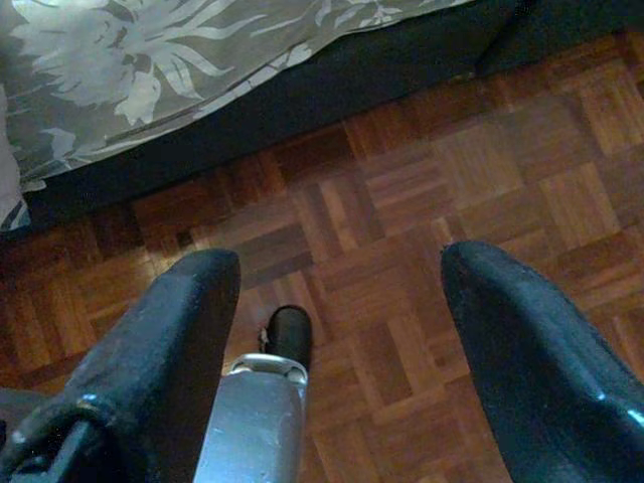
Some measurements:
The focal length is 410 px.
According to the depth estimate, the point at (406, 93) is 0.681 metres from the camera.
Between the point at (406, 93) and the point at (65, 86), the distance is 0.508 metres.
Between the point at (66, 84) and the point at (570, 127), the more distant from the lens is the point at (570, 127).
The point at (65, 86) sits 0.351 metres from the camera.
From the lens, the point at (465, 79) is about 0.714 metres away.
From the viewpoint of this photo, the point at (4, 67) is 0.308 metres away.
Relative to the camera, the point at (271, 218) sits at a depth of 0.689 metres.
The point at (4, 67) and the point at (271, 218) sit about 0.424 metres from each other.
